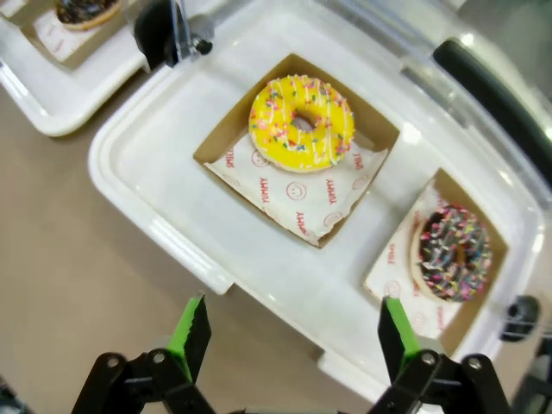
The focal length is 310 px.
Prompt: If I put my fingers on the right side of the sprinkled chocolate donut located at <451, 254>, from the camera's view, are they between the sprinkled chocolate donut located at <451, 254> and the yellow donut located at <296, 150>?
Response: No.

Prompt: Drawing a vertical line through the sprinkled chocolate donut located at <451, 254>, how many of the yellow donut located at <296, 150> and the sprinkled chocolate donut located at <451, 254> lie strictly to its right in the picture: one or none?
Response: None.

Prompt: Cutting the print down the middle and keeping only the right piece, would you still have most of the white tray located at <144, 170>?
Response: No.

